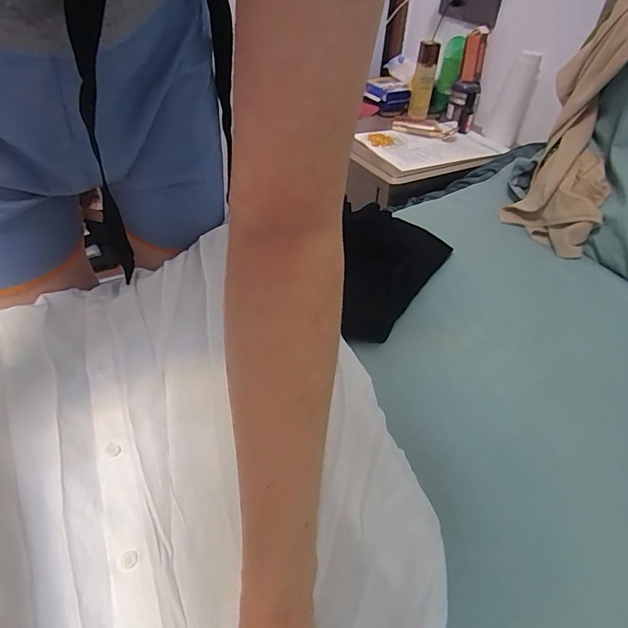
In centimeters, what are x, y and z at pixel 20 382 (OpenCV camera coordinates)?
(-27.1, 6.4, 41.0)

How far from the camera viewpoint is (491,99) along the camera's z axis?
100.6 centimetres

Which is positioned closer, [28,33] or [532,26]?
[28,33]

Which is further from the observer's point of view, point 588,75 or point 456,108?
point 456,108

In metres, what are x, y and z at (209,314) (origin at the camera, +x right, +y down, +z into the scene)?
(-0.114, 0.001, 0.479)

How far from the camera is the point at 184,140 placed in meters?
0.507

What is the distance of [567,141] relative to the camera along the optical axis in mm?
652

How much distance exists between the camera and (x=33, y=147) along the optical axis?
17.39 inches

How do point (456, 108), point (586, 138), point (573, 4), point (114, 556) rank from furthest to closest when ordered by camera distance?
point (456, 108), point (573, 4), point (586, 138), point (114, 556)

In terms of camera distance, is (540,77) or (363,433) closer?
(363,433)

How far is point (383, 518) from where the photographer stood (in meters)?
0.323

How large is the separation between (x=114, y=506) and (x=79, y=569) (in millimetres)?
44

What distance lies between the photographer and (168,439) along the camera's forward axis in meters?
0.381

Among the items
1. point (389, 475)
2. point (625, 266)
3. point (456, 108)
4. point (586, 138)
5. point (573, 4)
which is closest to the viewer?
point (389, 475)

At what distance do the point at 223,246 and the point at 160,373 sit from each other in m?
0.175

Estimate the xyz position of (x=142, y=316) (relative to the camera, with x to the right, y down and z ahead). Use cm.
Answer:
(-18.4, 0.4, 47.4)

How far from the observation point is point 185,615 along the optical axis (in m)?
0.285

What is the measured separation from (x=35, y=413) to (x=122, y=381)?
7.2 cm

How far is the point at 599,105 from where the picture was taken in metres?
0.665

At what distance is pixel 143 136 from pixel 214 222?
13.6cm

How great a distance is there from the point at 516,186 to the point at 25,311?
0.741 m

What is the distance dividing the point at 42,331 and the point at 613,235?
2.410 ft

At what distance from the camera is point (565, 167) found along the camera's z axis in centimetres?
64.8
